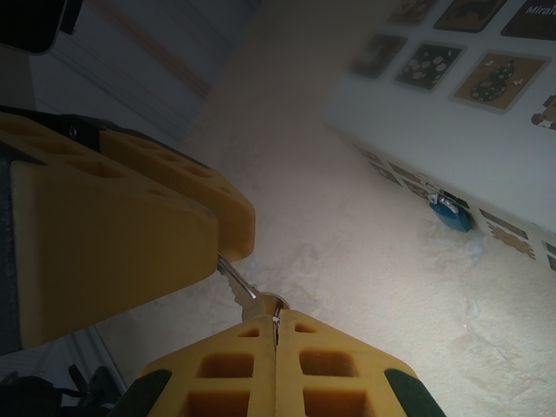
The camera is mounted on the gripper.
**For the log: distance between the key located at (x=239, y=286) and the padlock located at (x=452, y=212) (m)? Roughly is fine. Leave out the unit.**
0.19

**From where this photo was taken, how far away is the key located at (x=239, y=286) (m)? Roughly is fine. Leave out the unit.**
0.10

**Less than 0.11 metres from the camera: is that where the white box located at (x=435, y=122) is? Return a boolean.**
False

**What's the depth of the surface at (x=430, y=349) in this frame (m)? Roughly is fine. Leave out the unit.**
0.24

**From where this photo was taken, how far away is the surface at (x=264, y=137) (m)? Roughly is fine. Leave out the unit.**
0.48

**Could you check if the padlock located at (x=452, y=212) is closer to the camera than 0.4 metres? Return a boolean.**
True

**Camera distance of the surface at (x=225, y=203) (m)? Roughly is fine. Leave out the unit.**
0.10

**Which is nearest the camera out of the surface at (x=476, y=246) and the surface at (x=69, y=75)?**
surface at (x=476, y=246)

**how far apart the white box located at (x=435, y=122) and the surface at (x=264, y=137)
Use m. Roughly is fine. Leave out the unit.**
0.29

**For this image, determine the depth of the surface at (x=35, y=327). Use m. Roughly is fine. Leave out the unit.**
0.06

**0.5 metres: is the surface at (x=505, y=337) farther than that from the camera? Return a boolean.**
False

